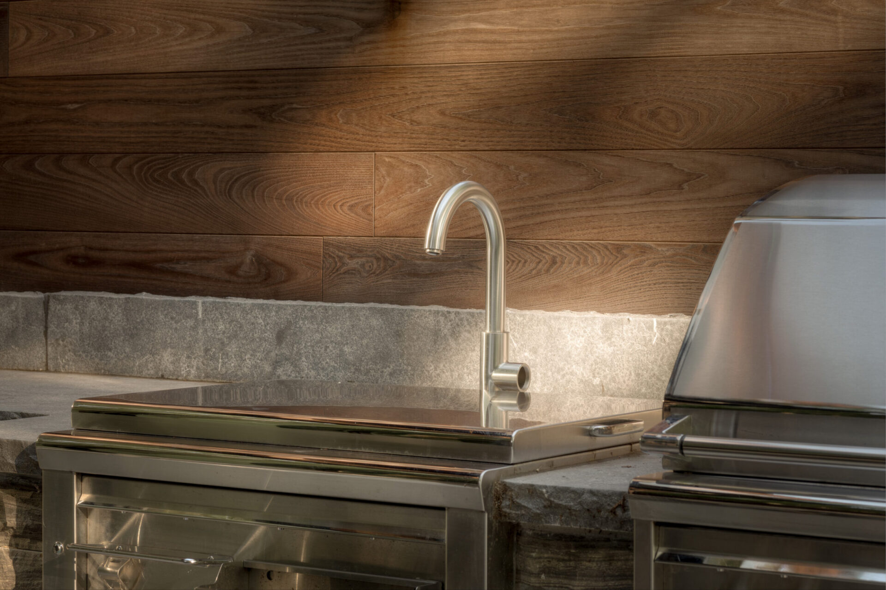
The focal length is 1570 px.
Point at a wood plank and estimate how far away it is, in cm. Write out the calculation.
Pixel: (525, 275)
Edges: (323, 269), (706, 277)
Apparent size = sqrt((706 - 323)**2 + (277 - 269)**2) = 383 px
Real size ~ 67.2 cm
Depth = focal length * real size / apparent size = 1570 * 67.2 / 383 = 275.5 cm
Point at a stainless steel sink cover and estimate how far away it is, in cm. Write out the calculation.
Pixel: (360, 420)
Edges: (72, 411), (652, 424)
Apparent size = sqrt((652 - 72)**2 + (424 - 411)**2) = 580 px
Real size ~ 82.3 cm
Depth = focal length * real size / apparent size = 1570 * 82.3 / 580 = 222.8 cm
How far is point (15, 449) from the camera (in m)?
2.34
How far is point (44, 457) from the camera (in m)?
2.28
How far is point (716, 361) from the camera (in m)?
1.97
